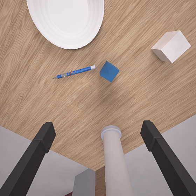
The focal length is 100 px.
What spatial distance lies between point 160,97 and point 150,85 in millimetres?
64

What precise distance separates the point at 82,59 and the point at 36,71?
0.152m

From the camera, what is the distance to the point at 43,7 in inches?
9.09

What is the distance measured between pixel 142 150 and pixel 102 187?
2.960ft

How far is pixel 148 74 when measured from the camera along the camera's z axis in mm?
318

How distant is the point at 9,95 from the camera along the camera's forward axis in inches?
13.78

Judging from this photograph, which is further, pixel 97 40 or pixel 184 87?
pixel 184 87

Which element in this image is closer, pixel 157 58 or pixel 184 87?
pixel 157 58

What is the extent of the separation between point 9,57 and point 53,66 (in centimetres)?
12.3

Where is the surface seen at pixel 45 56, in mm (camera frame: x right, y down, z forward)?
(-152, -121, 289)

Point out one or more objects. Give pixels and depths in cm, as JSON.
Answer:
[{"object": "cube", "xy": [171, 46], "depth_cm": 23.5}, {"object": "plate", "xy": [67, 20], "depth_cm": 24.7}, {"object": "pen", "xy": [75, 72], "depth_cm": 30.2}, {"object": "block", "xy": [108, 71], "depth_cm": 27.3}]

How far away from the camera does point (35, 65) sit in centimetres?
30.1

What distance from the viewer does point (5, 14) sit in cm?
24.2

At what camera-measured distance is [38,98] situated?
35.6 centimetres

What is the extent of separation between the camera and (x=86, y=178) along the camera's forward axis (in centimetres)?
177.1

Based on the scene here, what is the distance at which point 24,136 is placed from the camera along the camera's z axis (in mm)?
449

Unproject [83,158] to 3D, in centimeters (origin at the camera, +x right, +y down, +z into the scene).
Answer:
(-8.0, 32.5, 53.6)
